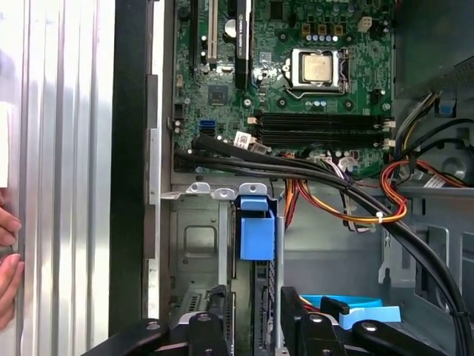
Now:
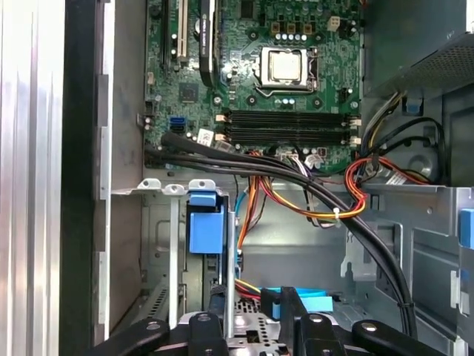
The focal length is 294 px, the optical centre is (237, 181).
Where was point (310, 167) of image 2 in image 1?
[343, 170]
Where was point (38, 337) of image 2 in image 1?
[64, 344]
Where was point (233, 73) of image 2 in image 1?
[263, 74]
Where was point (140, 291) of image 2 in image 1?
[170, 298]
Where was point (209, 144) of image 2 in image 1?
[246, 147]
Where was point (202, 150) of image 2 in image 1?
[239, 153]
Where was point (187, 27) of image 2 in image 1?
[217, 29]
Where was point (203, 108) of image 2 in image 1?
[232, 111]
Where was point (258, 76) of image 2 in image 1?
[289, 77]
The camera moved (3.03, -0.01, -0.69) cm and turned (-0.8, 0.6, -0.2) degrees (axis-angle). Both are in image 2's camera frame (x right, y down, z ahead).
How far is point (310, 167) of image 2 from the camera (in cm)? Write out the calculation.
In image 1: (343, 170)
Lens distortion: small
With the camera's turn undone = (343, 170) rotated by (0.8, -0.6, 0.2) degrees = (340, 166)
Shift in x = 340 − 310 = 30 px
Pixels from centre = 340 − 237 = 103 px
Depth = (focal length × move right − pixels from centre × move ahead) ÷ shift = (294 × 3.03 − 103 × (-0.69)) ÷ 30 = (890.82 − (-71.07)) ÷ 30 = 961.89 ÷ 30 = 32.1 cm
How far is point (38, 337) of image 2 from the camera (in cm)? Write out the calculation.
In image 1: (64, 344)
Lens distortion: small
With the camera's turn undone = (64, 344) rotated by (0.8, -0.6, 0.2) degrees = (61, 339)
Shift in x = 61 − 38 = 23 px
Pixels from centre = 61 − 237 = -176 px
Depth = (focal length × move right − pixels from centre × move ahead) ÷ shift = (294 × 3.03 − (-176) × (-0.69)) ÷ 23 = (890.82 − 121.44) ÷ 23 = 769.38 ÷ 23 = 33.5 cm
